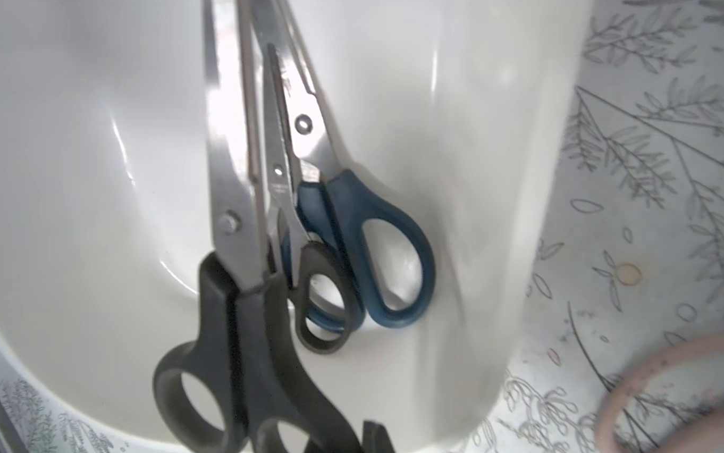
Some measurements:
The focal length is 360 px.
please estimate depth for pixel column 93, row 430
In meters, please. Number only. 0.221
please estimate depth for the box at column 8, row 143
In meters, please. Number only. 0.114
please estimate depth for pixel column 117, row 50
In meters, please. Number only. 0.131
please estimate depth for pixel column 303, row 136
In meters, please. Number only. 0.133
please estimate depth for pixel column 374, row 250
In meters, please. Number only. 0.155
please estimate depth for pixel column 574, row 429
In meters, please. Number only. 0.146
